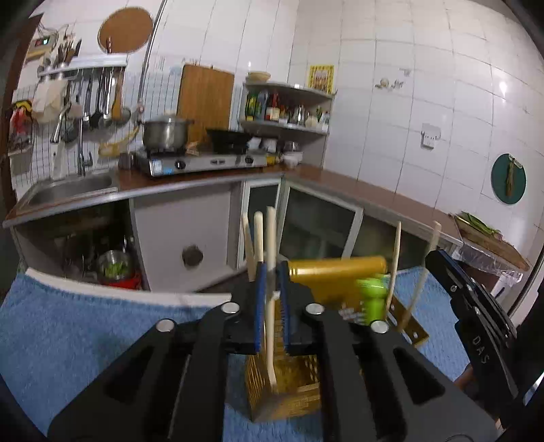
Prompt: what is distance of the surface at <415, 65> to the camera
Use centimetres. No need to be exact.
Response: Maybe 95 centimetres.

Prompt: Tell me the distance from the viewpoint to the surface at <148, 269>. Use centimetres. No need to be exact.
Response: I'd say 88 centimetres.

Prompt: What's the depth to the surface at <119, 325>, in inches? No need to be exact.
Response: Depth: 8 inches.

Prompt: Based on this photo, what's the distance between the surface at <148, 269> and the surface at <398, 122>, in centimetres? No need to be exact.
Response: About 182 centimetres apart.

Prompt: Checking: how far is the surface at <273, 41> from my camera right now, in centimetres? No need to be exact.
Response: It's 144 centimetres away.

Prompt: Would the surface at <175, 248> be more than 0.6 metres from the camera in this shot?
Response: yes

